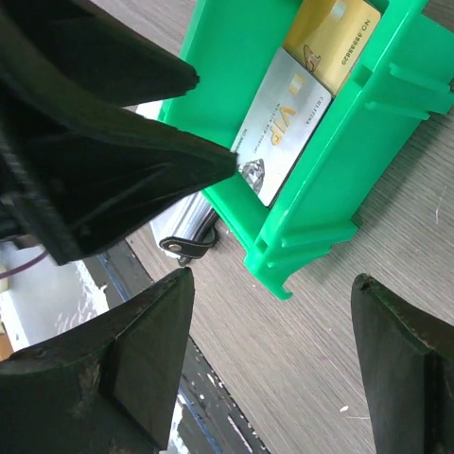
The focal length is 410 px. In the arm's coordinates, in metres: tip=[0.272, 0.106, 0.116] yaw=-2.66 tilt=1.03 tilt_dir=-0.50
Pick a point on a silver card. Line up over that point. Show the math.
Silver card: at (280, 128)
Going straight down, the gripper lands at: (406, 252)
Gap right in the picture ~ -0.072 m
Gap up in the picture ~ 0.074 m
Picture right, in the arm's axes = (cos(yaw), sin(yaw)) = (cos(-2.66), sin(-2.66)) = (-0.886, -0.463)
Picture up, in the arm's axes = (-sin(yaw), cos(yaw)) = (0.463, -0.886)
Move = gap right * picture right + gap up * picture up = -0.072 * (-0.886, -0.463) + 0.074 * (0.463, -0.886) = (0.098, -0.032) m
Goal = tip + move = (0.272, 0.106) + (0.098, -0.032) = (0.370, 0.074) m
Distance to move = sqrt(0.098**2 + (-0.032)**2) = 0.103 m
Lined up before the move (within 0.02 m)? 0.103 >= 0.02, so no
